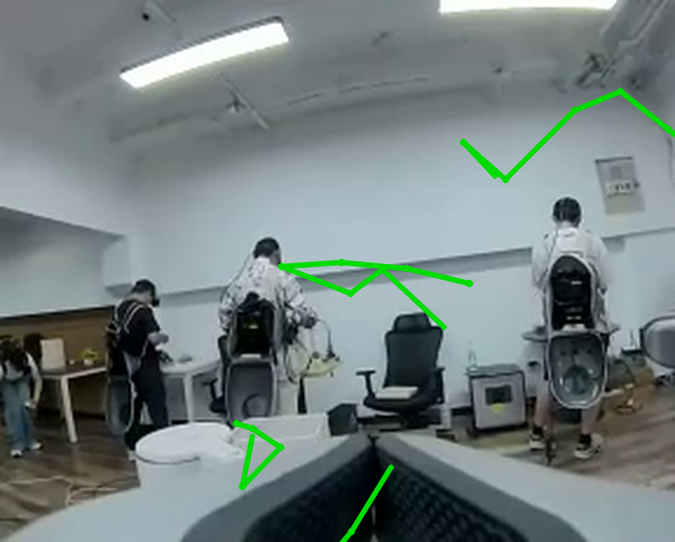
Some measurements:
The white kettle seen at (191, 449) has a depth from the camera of 0.40 metres.
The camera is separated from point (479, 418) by 2.45 metres.
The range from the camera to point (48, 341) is 3.39 metres.
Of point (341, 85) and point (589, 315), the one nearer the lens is point (589, 315).
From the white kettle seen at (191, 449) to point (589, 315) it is 2.00 metres.
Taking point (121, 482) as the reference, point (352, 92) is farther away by 0.84 metres.
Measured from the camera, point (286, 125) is 3.33 metres away.
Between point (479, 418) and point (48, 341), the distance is 4.45 metres.
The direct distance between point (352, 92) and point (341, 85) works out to 0.24 metres.
